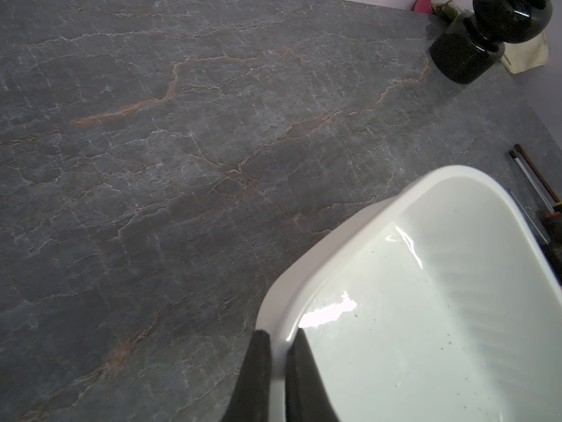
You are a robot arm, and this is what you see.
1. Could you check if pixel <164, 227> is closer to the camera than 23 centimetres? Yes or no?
Yes
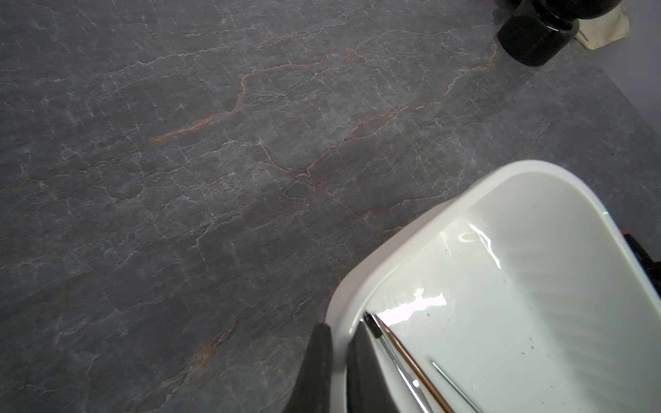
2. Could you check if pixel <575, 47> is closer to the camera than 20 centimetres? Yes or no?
No
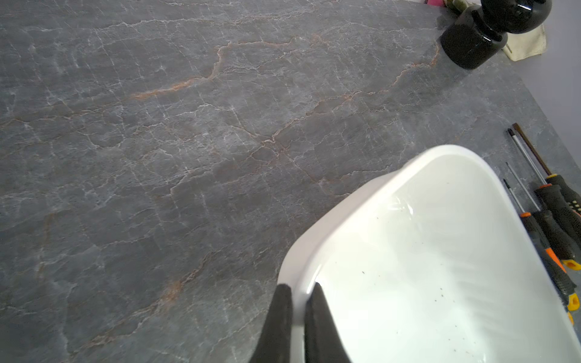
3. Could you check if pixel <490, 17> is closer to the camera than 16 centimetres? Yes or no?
No
